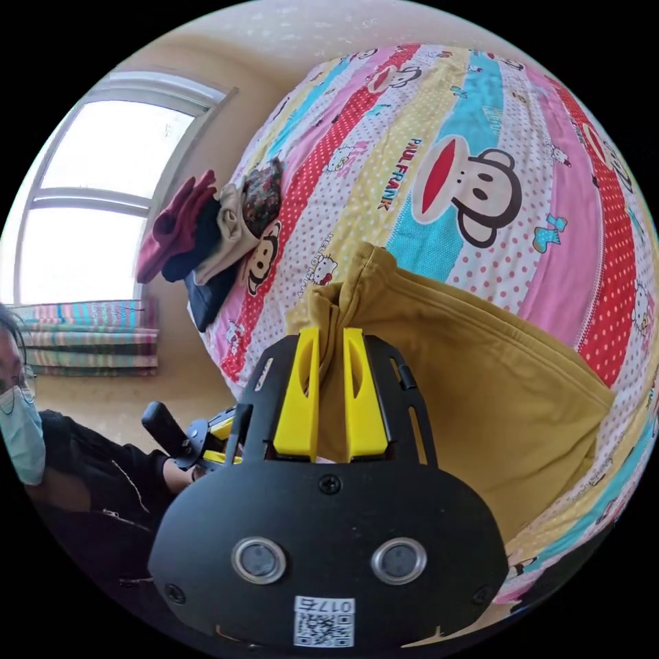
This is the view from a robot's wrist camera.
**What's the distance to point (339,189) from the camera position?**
Roughly 30.9 centimeters

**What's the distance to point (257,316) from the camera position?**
Roughly 45.3 centimeters

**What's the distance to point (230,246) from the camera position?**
Roughly 42.6 centimeters

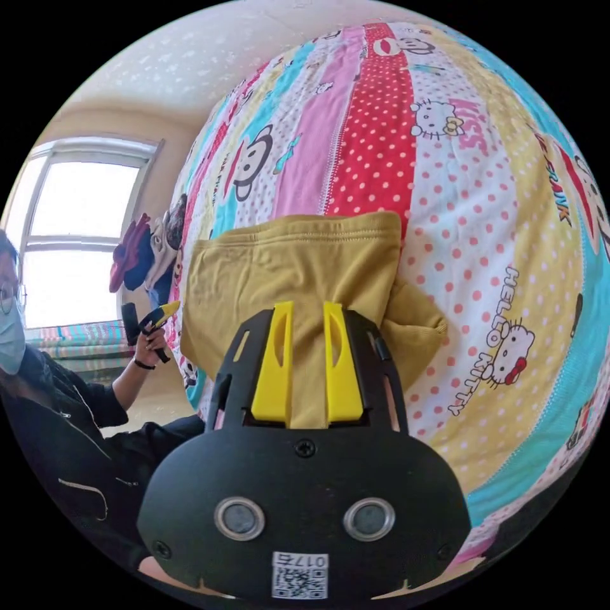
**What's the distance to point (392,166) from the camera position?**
Roughly 13.7 centimeters

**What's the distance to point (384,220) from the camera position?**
Roughly 12.8 centimeters

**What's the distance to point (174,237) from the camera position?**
Roughly 56.2 centimeters

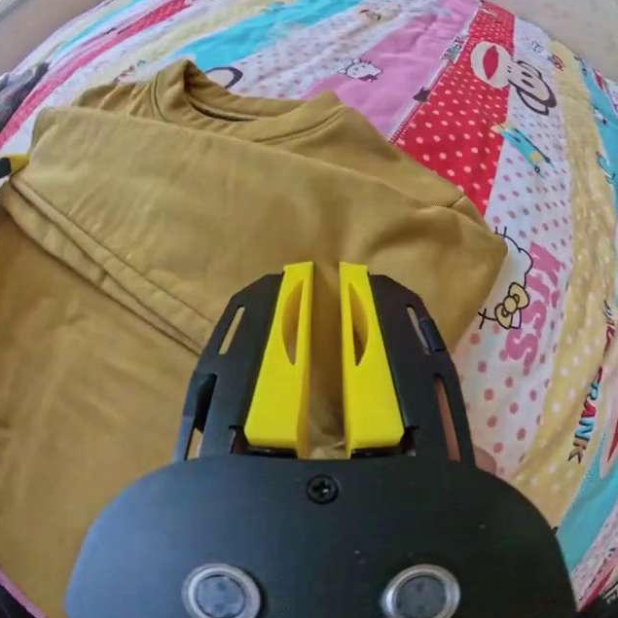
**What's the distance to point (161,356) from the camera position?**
Roughly 16.0 centimeters

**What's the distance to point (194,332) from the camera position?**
Roughly 15.5 centimeters

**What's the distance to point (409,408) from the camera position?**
Roughly 6.7 centimeters

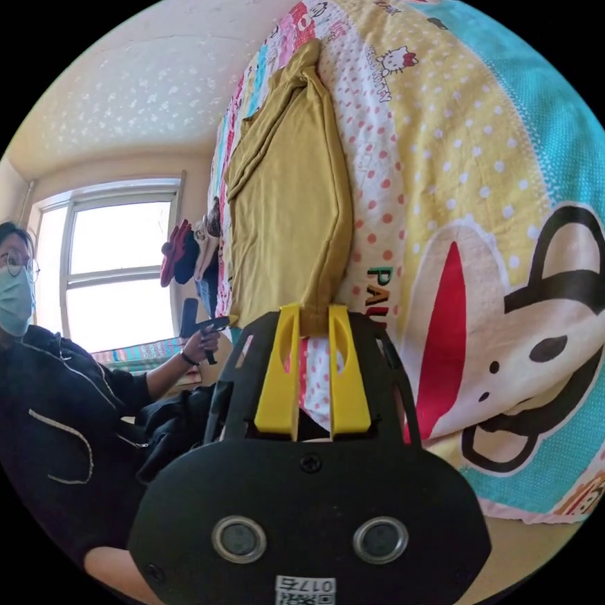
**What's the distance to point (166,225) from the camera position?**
Roughly 158.0 centimeters

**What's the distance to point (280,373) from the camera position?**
Roughly 7.6 centimeters

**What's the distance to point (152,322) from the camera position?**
Roughly 155.2 centimeters

